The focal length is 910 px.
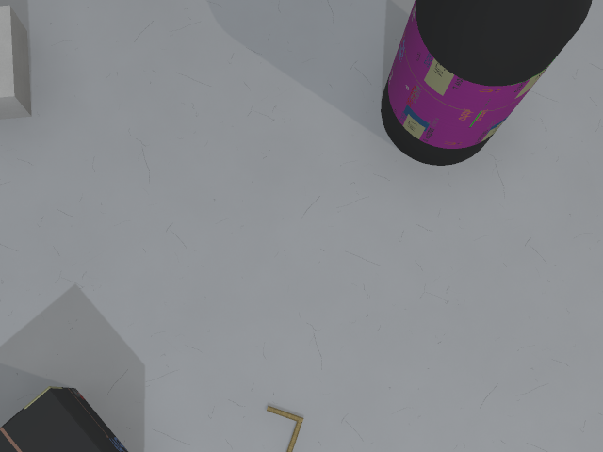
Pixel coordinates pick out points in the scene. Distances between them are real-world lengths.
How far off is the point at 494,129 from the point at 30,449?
314 mm

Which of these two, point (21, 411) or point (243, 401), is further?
point (243, 401)

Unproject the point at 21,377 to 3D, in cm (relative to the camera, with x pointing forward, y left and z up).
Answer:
(55.6, 17.1, -9.2)

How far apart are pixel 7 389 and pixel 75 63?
0.212m

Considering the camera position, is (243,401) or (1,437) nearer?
(1,437)

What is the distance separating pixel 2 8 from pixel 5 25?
12 mm

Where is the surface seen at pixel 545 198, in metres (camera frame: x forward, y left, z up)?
(0.587, -0.157, 0.018)

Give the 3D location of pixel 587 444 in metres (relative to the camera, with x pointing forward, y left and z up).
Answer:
(0.558, -0.175, -0.134)

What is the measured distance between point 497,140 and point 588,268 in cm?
10.1

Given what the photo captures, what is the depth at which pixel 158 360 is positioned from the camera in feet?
1.837

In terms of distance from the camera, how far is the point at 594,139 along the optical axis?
1.954 ft

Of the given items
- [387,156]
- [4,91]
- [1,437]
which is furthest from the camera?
[387,156]

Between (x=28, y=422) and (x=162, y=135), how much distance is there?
201mm

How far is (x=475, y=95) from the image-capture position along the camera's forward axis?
1.498ft

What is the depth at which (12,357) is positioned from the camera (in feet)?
1.830

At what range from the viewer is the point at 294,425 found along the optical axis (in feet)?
1.820

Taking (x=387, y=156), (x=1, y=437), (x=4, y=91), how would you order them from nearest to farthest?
(x=1, y=437) < (x=4, y=91) < (x=387, y=156)

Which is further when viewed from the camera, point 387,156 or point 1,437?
point 387,156

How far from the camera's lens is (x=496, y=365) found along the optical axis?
565mm

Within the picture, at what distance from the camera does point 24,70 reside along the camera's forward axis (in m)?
0.582

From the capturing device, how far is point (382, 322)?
56.8cm

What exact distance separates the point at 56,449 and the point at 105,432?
0.050 meters

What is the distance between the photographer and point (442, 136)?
1.732 feet
